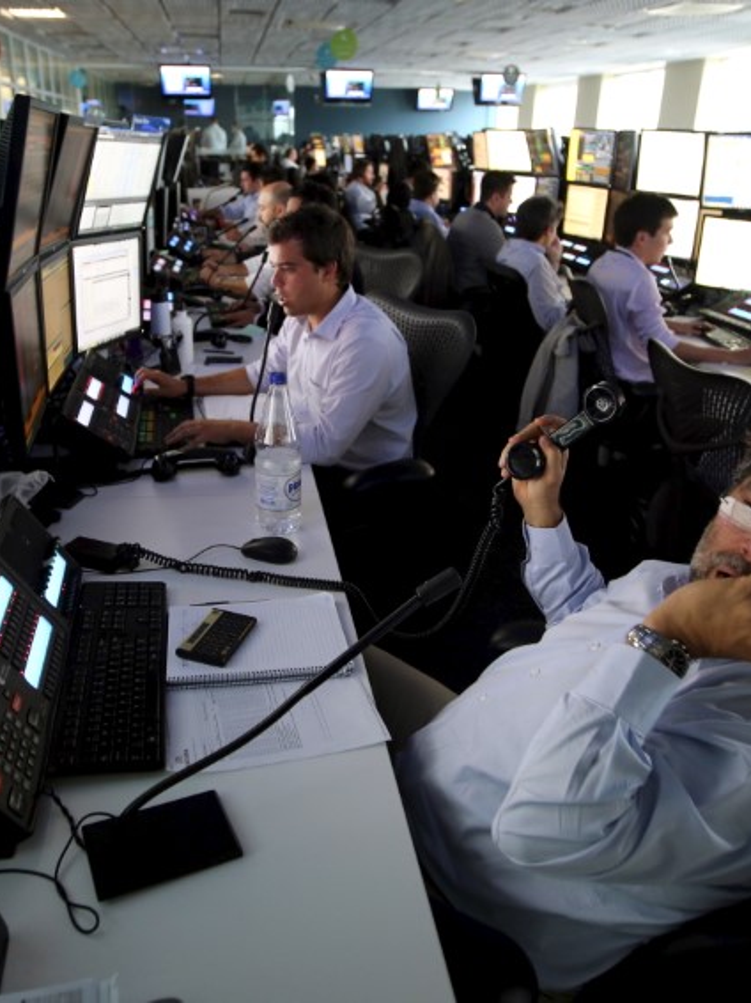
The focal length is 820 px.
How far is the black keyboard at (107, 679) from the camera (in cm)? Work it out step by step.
Opposite edges: (111, 581), (106, 774)
Actual size ≈ 27.5 cm
Size in the image = √((111 − 106)² + (774 − 581)²) = 193 px
Depth = focal length × actual size ÷ size in the image = 820 × 27.5 ÷ 193 = 116.8 cm
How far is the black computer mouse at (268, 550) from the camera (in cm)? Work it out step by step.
Opposite edges: (240, 547), (297, 552)
Actual size ≈ 11.0 cm
Size in the image = √((297 − 240)² + (552 − 547)²) = 57 px
Depth = focal length × actual size ÷ size in the image = 820 × 11.0 ÷ 57 = 158.2 cm
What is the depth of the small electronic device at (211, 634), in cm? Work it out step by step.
Opposite edges: (176, 654), (256, 619)
Actual size ≈ 13.7 cm
Size in the image = √((256 − 176)² + (654 − 619)²) = 87 px
Depth = focal length × actual size ÷ size in the image = 820 × 13.7 ÷ 87 = 129.1 cm
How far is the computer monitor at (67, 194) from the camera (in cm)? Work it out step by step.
Opposite edges: (76, 116), (46, 255)
Actual size ≈ 34.5 cm
Size in the image = √((76 − 46)² + (255 − 116)²) = 142 px
Depth = focal length × actual size ÷ size in the image = 820 × 34.5 ÷ 142 = 199.2 cm
